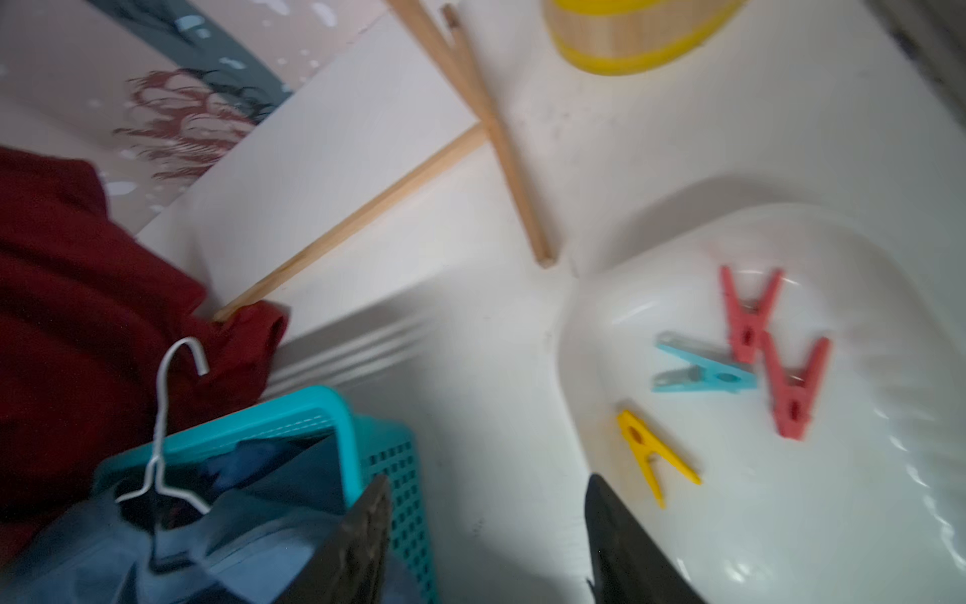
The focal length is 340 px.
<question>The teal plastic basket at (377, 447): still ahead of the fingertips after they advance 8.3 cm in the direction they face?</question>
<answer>yes</answer>
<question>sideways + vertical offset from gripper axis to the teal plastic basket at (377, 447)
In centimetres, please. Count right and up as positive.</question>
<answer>[-7.6, -10.4]</answer>
